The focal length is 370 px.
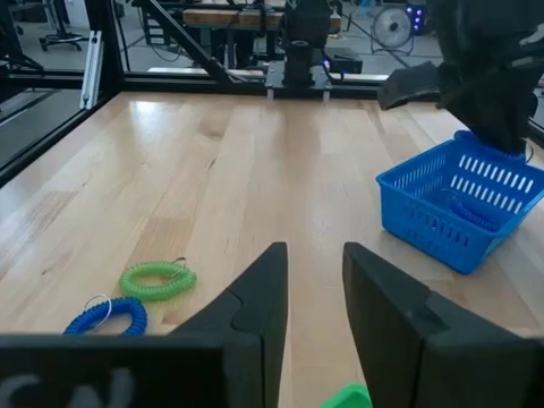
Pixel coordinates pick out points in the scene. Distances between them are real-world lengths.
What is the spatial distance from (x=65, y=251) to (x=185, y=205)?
0.406 feet

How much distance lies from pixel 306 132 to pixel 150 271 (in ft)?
1.213

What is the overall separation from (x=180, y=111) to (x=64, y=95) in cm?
26.2

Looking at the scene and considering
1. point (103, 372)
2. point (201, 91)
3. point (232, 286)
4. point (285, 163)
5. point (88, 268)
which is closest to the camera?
point (103, 372)

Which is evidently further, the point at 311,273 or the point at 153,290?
the point at 311,273

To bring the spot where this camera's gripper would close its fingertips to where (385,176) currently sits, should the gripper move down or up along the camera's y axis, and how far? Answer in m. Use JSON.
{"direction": "up", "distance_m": 0.045}

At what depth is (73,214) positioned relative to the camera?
38.6 centimetres

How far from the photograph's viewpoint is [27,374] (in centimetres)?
3.4

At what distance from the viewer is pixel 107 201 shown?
0.409 m

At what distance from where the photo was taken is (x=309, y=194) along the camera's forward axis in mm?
431

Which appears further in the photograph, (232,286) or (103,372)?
(232,286)

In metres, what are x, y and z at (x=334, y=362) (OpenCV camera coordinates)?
(0.043, 0.107, 0.247)

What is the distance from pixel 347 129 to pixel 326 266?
1.129 ft

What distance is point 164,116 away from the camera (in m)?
0.644

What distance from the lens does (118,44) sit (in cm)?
75.1

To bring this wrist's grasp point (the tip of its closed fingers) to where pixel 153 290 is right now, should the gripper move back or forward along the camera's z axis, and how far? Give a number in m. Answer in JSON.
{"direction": "forward", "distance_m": 0.180}

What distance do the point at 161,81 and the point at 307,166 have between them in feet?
1.460

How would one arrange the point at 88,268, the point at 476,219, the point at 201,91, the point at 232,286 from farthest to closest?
the point at 201,91 → the point at 476,219 → the point at 88,268 → the point at 232,286

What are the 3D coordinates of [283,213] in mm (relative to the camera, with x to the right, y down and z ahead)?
(13, 10, 397)

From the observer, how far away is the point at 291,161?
1.647ft

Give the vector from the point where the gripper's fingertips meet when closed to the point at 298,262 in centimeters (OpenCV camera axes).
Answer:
(1.3, 3.4, 22.3)

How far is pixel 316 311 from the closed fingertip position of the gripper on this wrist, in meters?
0.188

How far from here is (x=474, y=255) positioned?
295 millimetres

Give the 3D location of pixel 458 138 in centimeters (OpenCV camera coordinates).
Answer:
(20.8, -7.3, 40.7)

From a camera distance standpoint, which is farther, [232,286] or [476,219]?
[476,219]

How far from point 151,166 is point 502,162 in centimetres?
41.1

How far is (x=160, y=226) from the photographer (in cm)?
37.1
